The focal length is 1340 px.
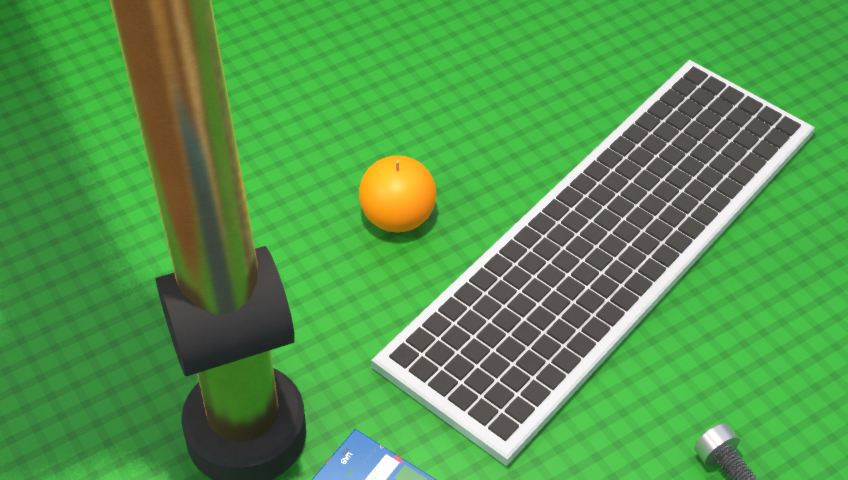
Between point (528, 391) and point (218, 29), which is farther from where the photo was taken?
point (218, 29)

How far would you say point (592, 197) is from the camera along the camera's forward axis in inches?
43.45

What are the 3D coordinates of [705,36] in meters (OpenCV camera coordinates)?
(0.264, -0.191, 1.254)

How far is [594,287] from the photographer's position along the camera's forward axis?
3.426ft

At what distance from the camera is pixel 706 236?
42.61 inches

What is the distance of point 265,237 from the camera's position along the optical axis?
1.094 metres

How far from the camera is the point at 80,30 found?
1249 millimetres

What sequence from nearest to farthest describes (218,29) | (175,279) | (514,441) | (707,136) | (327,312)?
(175,279) < (514,441) < (327,312) < (707,136) < (218,29)

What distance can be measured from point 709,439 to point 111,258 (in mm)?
489

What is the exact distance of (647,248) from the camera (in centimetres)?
107.0

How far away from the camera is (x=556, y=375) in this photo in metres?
0.992

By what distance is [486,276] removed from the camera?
1.050 m

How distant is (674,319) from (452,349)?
7.08 inches

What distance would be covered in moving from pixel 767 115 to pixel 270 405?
522 mm

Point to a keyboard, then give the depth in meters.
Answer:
(590, 260), 1.061 meters

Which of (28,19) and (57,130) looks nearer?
(57,130)

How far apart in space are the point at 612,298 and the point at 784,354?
0.138 metres

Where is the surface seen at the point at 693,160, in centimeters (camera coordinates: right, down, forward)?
(22.8, -6.7, 113.1)
